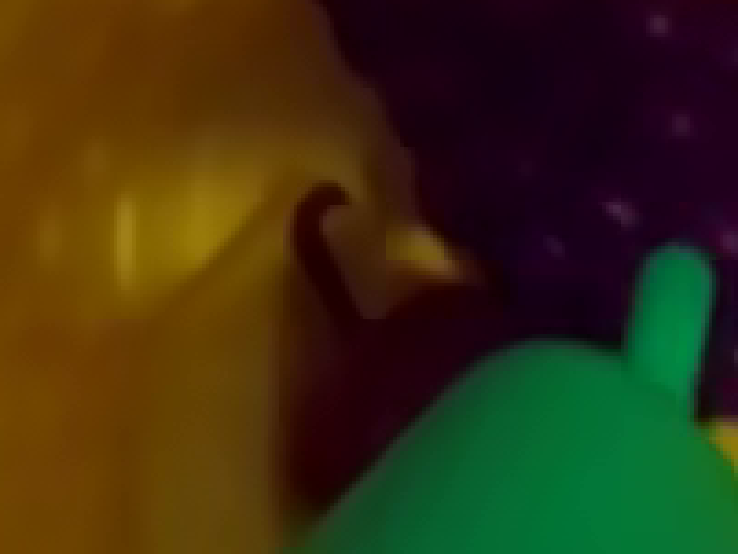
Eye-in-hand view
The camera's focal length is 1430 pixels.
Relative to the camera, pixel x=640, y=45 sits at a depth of 0.219 metres.
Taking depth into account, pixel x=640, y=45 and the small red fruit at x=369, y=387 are 0.069 metres apart.
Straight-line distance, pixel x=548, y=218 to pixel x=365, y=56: 0.039 metres.
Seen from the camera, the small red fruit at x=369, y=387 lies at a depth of 0.228 metres.
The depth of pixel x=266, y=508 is 0.251 metres.
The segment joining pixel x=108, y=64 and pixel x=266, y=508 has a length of 0.083 metres.
